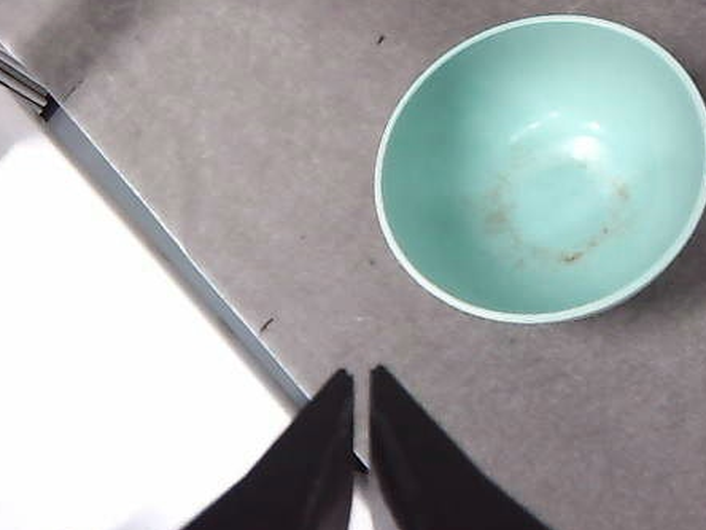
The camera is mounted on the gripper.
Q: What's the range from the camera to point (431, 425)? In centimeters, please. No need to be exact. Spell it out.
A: ten centimetres
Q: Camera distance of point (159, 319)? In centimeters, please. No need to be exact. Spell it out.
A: thirty-seven centimetres
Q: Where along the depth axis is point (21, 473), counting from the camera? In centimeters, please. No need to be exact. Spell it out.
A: thirty-eight centimetres
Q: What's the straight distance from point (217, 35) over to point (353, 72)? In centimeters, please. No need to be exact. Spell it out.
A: ten centimetres
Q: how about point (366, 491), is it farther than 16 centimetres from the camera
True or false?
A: true
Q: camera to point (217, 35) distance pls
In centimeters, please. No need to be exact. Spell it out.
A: forty-two centimetres
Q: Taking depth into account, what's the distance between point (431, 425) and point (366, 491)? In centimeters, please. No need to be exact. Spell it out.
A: twenty-two centimetres
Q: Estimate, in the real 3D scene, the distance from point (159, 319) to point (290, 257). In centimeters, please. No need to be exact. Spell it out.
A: eight centimetres
